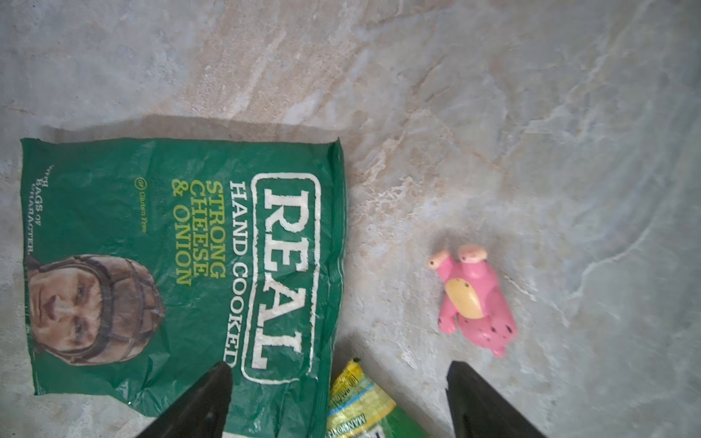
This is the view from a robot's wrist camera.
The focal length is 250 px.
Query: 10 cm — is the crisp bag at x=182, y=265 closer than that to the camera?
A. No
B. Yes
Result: A.
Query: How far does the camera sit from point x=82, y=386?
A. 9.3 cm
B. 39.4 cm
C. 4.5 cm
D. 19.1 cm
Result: D.
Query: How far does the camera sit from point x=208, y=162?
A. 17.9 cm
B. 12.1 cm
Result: A.
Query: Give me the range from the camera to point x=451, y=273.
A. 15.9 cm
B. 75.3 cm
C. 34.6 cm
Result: A.
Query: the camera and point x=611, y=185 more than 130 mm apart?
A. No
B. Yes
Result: B.
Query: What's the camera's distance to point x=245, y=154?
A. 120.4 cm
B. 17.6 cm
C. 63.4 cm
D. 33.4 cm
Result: B.
